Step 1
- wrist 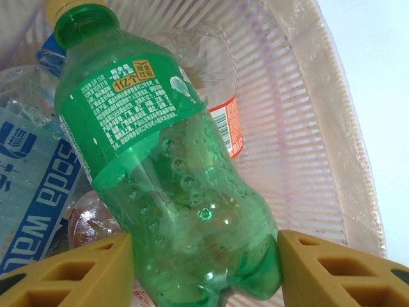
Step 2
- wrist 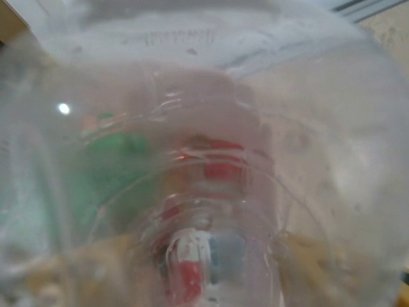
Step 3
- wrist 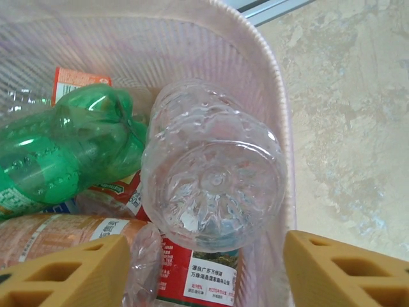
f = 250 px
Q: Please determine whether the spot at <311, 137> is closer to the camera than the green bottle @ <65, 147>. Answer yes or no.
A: No.
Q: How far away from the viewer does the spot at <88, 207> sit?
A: Approximately 174 millimetres.
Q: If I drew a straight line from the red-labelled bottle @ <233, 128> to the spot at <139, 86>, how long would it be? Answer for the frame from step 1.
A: Approximately 92 millimetres.
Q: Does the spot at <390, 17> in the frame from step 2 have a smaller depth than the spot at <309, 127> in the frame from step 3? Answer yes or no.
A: No.
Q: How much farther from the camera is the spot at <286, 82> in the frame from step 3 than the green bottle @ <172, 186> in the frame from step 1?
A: 357 millimetres.
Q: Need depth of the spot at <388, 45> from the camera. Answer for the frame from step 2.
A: Approximately 502 millimetres.
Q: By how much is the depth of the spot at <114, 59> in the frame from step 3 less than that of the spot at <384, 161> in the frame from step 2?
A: 231 millimetres.
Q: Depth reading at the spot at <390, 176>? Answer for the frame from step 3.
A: Approximately 386 millimetres.
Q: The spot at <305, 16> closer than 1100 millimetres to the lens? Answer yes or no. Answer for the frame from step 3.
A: Yes.
